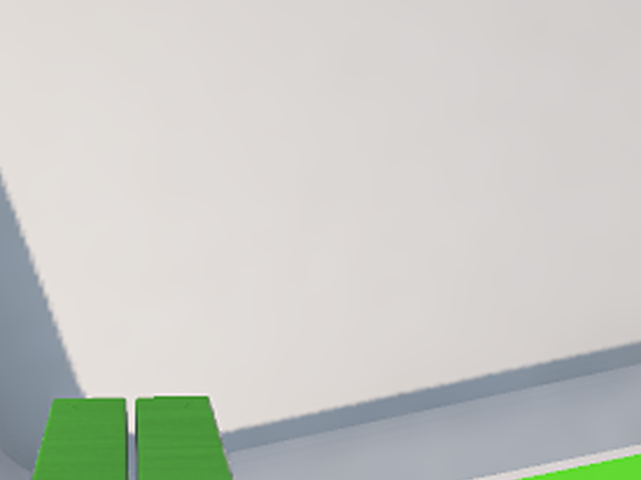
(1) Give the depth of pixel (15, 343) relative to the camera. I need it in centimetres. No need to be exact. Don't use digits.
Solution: Forty-one centimetres
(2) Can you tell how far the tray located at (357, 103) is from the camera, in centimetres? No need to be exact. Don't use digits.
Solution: Thirty-eight centimetres
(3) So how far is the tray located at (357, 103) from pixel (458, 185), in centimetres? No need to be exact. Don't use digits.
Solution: Four centimetres
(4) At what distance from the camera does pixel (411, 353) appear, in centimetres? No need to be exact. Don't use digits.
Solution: Forty-four centimetres
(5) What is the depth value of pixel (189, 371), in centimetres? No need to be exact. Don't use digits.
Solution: Forty-three centimetres
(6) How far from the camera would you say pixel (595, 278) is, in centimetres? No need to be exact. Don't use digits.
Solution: Forty-three centimetres
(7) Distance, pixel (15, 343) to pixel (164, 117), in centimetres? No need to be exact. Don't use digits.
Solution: Ten centimetres
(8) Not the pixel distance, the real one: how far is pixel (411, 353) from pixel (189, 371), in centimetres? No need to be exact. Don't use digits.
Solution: Eight centimetres
